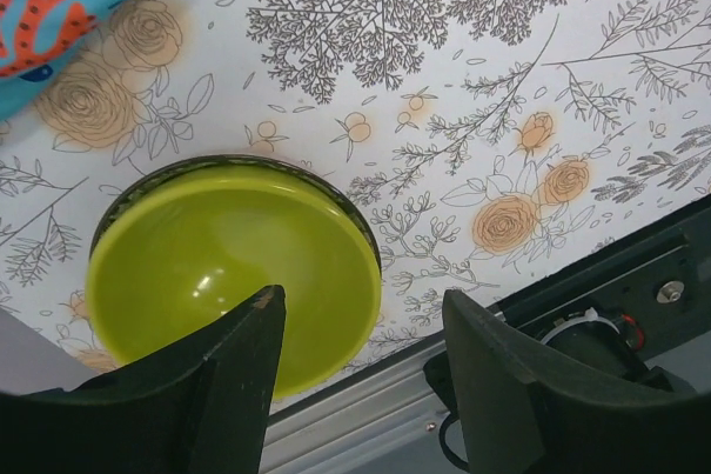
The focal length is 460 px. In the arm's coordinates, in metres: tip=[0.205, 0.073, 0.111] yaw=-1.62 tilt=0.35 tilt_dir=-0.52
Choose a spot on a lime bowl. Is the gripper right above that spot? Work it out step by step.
Lime bowl: at (223, 266)
Going straight down, the gripper lands at: (332, 169)
Error right in the picture ~ -0.055 m
Error up in the picture ~ -0.031 m
Picture right, in the arm's axes = (cos(yaw), sin(yaw)) = (cos(-1.62), sin(-1.62)) = (-0.049, -0.999)
Picture up, in the arm's axes = (-sin(yaw), cos(yaw)) = (0.999, -0.049)
Move = error right * picture right + error up * picture up = -0.055 * (-0.049, -0.999) + (-0.031) * (0.999, -0.049) = (-0.028, 0.056) m
Target = tip + move = (0.205, 0.073) + (-0.028, 0.056) = (0.177, 0.129) m
Length of the move = sqrt((-0.028)**2 + 0.056**2) = 0.063 m
Lined up (within 0.02 m)? 0.063 >= 0.02, so no
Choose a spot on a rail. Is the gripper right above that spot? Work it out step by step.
Rail: at (353, 407)
Going straight down, the gripper lands at: (332, 169)
Error right in the picture ~ 0.009 m
Error up in the picture ~ -0.195 m
Picture right, in the arm's axes = (cos(yaw), sin(yaw)) = (cos(-1.62), sin(-1.62)) = (-0.049, -0.999)
Picture up, in the arm's axes = (-sin(yaw), cos(yaw)) = (0.999, -0.049)
Move = error right * picture right + error up * picture up = 0.009 * (-0.049, -0.999) + (-0.195) * (0.999, -0.049) = (-0.195, 0.001) m
Target = tip + move = (0.205, 0.073) + (-0.195, 0.001) = (0.010, 0.074) m
Length of the move = sqrt((-0.195)**2 + 0.001**2) = 0.195 m
Lined up (within 0.02 m)? 0.195 >= 0.02, so no
